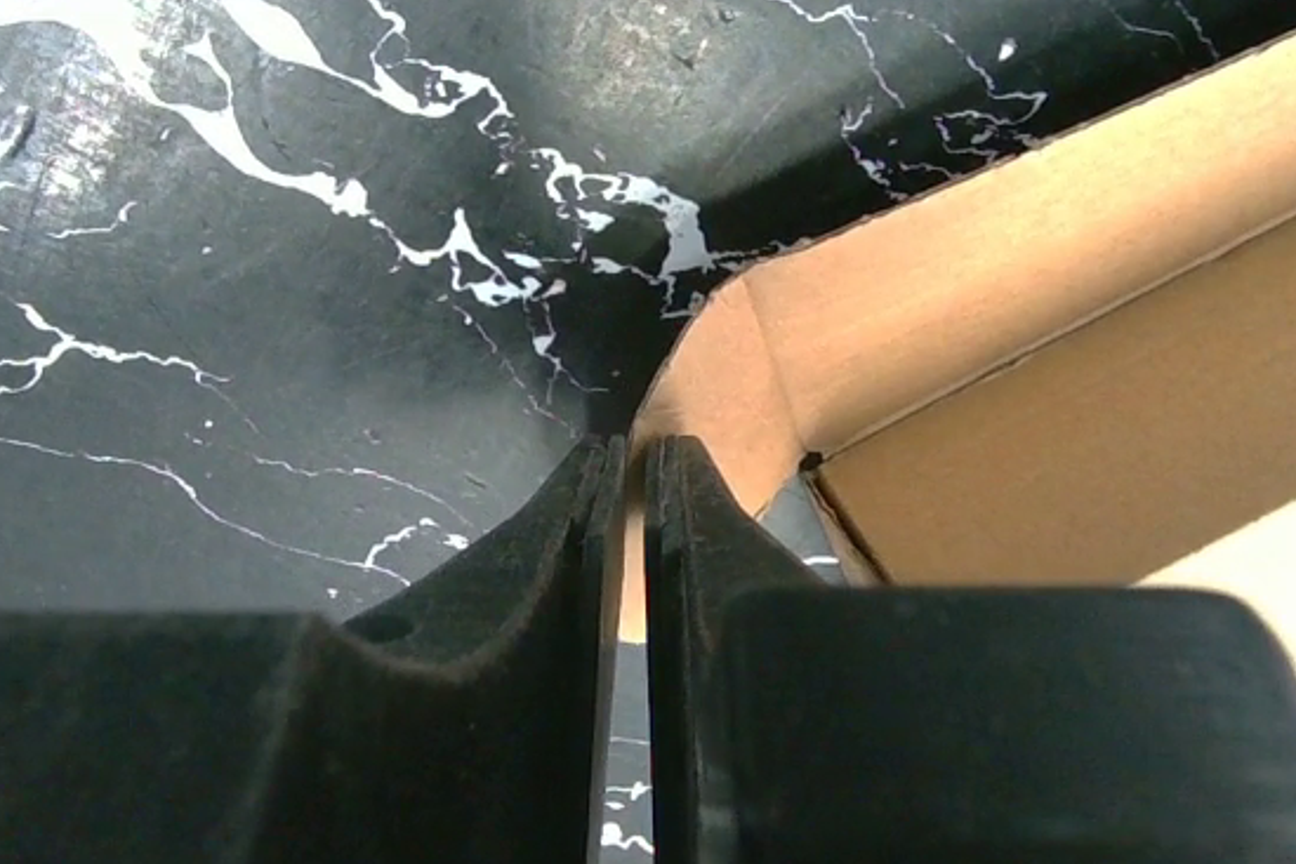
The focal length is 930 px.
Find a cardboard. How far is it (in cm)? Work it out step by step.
Position in the image: (1162, 420)
Endpoints: (1014, 161), (1184, 552)
Size in pixels = sqrt((1184 - 1014)^2 + (552 - 161)^2) = 426 px
True size: about 7.1 cm
Distance = focal length * true size / size in pixels = 930 * 7.1 / 426 = 15.5 cm
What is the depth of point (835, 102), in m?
0.160
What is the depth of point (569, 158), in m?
0.154
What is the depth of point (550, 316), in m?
0.165
